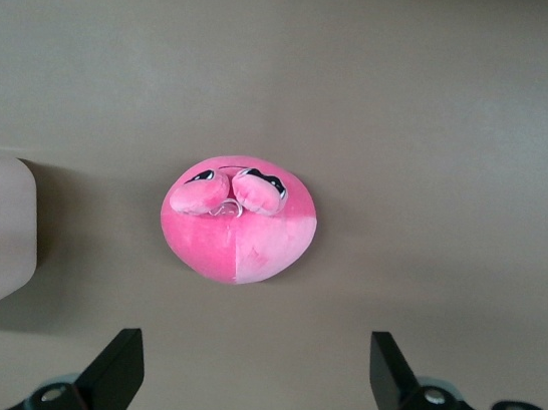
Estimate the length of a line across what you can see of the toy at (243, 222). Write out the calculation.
Physical span ≈ 16.4 cm
Endpoints: (190, 169), (287, 266)
Apparent span = sqrt((287 - 190)^2 + (266 - 169)^2) = 137 px
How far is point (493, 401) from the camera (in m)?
0.569
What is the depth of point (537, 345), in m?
0.558
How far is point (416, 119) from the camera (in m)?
0.529
